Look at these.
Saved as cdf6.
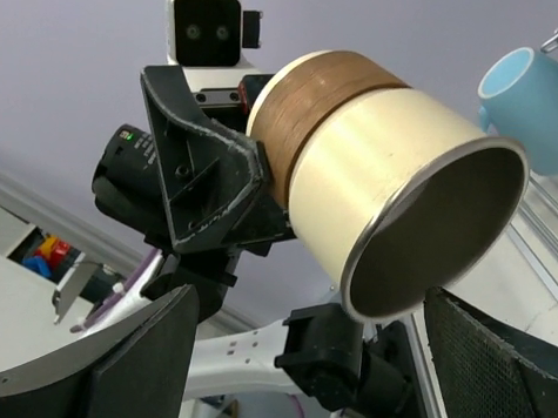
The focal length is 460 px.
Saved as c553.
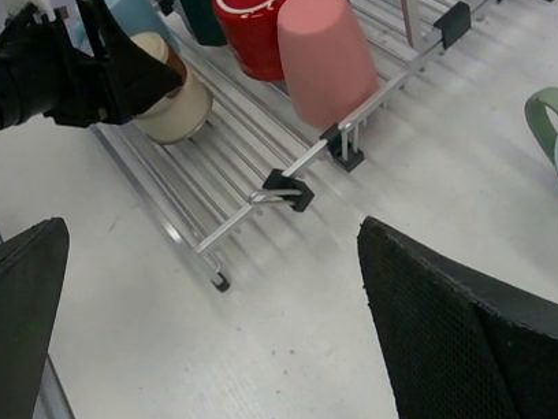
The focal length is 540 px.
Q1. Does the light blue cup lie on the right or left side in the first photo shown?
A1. Right.

